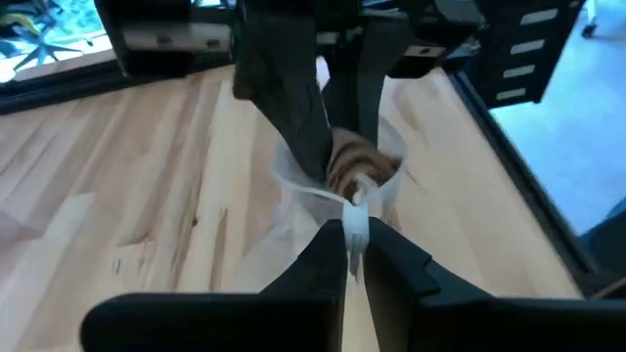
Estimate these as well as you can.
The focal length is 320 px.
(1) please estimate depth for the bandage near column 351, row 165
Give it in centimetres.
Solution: About 13.7cm.
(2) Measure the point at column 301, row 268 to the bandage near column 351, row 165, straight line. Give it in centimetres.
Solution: Straight line: 7.5cm.
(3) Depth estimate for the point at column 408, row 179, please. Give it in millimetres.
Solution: I'd estimate 283mm.
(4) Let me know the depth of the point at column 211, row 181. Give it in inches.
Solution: That's 12.9in.
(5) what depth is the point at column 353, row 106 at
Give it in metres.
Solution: I'd say 0.153m.
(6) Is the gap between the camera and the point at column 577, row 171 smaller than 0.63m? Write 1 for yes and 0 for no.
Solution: 0
